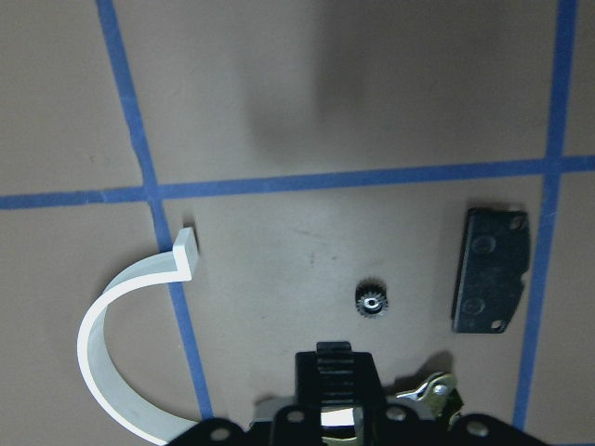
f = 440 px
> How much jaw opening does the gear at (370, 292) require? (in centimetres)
I'd say 2.0cm.
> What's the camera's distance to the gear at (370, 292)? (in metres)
0.287m, roughly.
